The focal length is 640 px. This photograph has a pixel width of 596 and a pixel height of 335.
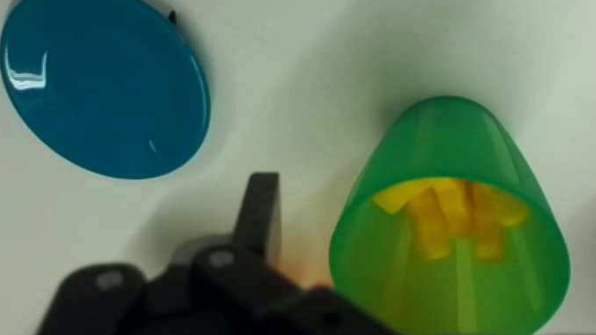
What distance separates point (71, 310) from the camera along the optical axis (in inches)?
4.09

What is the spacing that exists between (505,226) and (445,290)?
33 millimetres

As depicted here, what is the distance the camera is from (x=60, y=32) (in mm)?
274

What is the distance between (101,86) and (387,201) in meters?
0.136

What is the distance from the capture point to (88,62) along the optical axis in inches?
11.03

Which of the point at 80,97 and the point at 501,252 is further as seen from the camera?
the point at 80,97

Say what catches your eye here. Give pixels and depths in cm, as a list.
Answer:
- blue disc [107,80]: 28.4 cm
- green cup [450,142]: 21.1 cm

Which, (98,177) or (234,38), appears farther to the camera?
(98,177)

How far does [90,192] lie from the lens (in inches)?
13.05

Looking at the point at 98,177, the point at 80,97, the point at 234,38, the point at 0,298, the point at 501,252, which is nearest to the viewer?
the point at 501,252

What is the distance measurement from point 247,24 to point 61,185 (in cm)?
14.0

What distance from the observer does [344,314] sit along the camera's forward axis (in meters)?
0.095

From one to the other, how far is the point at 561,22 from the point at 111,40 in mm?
182

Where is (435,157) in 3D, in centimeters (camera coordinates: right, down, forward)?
(4.3, -0.3, 20.1)

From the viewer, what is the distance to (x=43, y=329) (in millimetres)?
101

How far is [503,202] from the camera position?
0.240m

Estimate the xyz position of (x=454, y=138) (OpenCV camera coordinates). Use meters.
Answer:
(0.053, -0.010, 0.214)

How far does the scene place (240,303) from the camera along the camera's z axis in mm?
104
